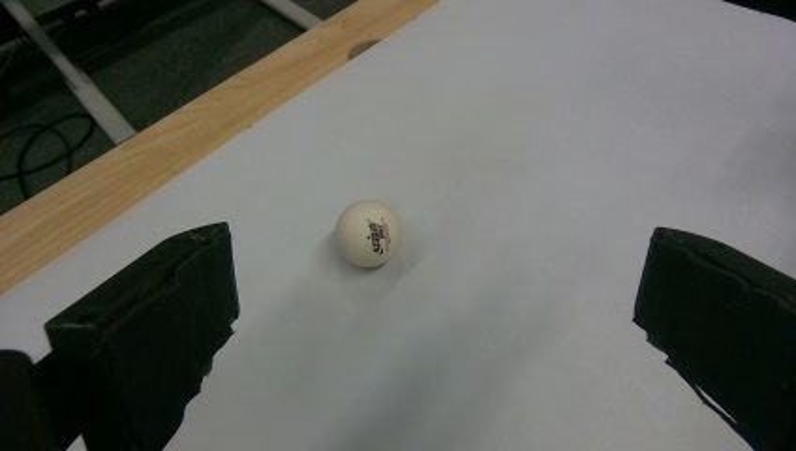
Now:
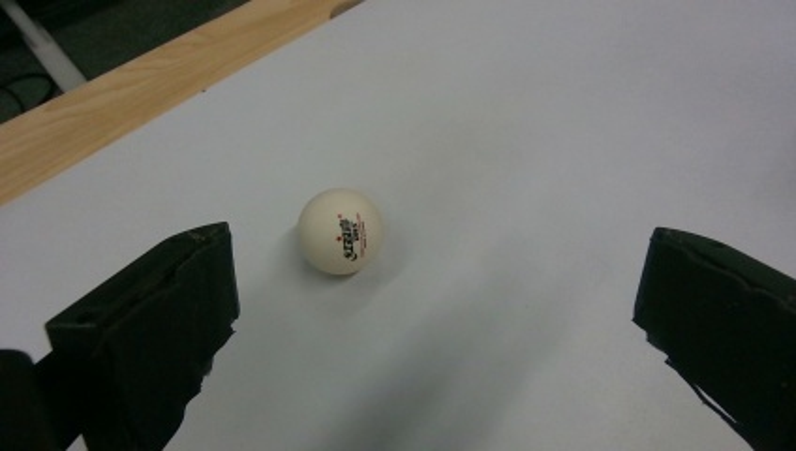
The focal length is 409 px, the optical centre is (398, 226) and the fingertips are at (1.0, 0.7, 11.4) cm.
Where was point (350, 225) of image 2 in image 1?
[376, 227]
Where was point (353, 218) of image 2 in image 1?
[379, 221]
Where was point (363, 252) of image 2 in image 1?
[387, 248]
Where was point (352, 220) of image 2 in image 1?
[377, 223]
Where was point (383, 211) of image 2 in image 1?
[402, 216]
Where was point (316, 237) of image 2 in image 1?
[350, 237]
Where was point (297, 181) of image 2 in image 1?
[331, 196]
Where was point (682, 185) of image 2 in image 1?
[666, 190]
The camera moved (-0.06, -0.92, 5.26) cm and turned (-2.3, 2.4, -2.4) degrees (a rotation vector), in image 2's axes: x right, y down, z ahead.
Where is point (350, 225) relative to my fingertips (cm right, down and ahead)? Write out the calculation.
Match in image 1: (376, 227)
Lens distortion: small
With the camera's turn undone = (376, 227) rotated by (2.3, -2.4, 2.4) degrees = (359, 209)
Disparity in y = 209 - 225 = -16 px
Pixels from centre = 209 - 226 = -17 px
Depth = (focal length × move down - pixels from centre × move ahead) / disparity = (409 × (-0.92) - (-17) × 5.26) / (-16) = (-376.28 - (-89.42)) / (-16) = -286.86 / (-16) = 17.9 cm
Right of the camera = (x - centre x) × depth / focal length = (350 - 398) × 17.9 / 409 = -2.1 cm
Down from the camera = (y - centre y) × depth / focal length = (225 - 226) × 17.9 / 409 = 0.0 cm
From the fingertips = (right, down, depth) - fingertips = (-2.1, 0.0, 17.9) - (1.0, 0.7, 11.4) = (-3.1, -0.7, 6.5) cm
If I closed now, would that point be between the fingertips? no
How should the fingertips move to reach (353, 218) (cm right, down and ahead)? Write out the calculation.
Match in image 1: (379, 221)
Lens distortion: small
With the camera's turn undone = (379, 221) rotated by (2.3, -2.4, 2.4) degrees = (362, 203)
Disparity in y = 203 - 218 = -15 px
Pixels from centre = 203 - 226 = -23 px
Depth = (focal length × move down - pixels from centre × move ahead) / disparity = (409 × (-0.92) - (-23) × 5.26) / (-15) = (-376.28 - (-120.98)) / (-15) = -255.3 / (-15) = 17.0 cm
Right of the camera = (x - centre x) × depth / focal length = (353 - 398) × 17.0 / 409 = -1.9 cm
Down from the camera = (y - centre y) × depth / focal length = (218 - 226) × 17.0 / 409 = -0.3 cm
From the fingertips = (right, down, depth) - fingertips = (-1.9, -0.3, 17.0) - (1.0, 0.7, 11.4) = (-2.9, -1.0, 5.6) cm
If I closed now, would that point be between the fingertips? no
